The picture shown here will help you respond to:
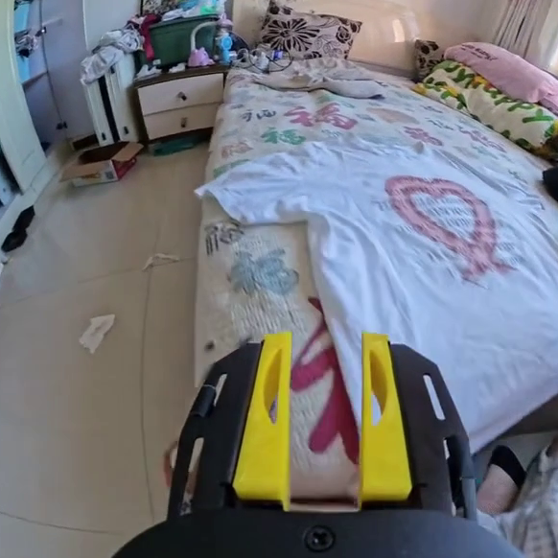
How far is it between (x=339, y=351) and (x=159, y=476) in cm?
64.1

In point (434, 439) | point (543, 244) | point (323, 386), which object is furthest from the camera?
point (543, 244)

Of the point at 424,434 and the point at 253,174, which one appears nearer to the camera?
the point at 424,434

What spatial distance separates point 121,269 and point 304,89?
3.154 ft

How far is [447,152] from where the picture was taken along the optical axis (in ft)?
1.95

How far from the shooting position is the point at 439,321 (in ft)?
0.89

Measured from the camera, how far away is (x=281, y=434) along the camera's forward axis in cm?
6.9

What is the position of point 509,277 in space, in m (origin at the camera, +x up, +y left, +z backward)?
(0.018, -0.358, -0.324)

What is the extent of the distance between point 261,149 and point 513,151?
3.401 ft

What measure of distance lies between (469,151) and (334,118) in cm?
42.1

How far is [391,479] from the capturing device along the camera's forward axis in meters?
0.05

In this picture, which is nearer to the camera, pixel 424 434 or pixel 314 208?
pixel 424 434

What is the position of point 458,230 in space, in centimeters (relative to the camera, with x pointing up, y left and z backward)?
(9.2, -29.3, -38.3)

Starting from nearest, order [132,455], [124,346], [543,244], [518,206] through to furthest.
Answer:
[543,244] → [518,206] → [132,455] → [124,346]

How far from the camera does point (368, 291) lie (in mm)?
291

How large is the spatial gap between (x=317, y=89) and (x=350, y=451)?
1.15m

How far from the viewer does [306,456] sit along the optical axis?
187mm

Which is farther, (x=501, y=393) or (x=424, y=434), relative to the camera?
(x=501, y=393)

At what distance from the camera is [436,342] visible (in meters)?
0.25

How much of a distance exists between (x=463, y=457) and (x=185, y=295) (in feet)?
2.92

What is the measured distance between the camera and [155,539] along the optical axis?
0.126 ft

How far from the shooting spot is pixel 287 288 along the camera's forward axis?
11.66 inches

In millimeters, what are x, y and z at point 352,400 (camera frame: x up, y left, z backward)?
(-102, -60, -205)
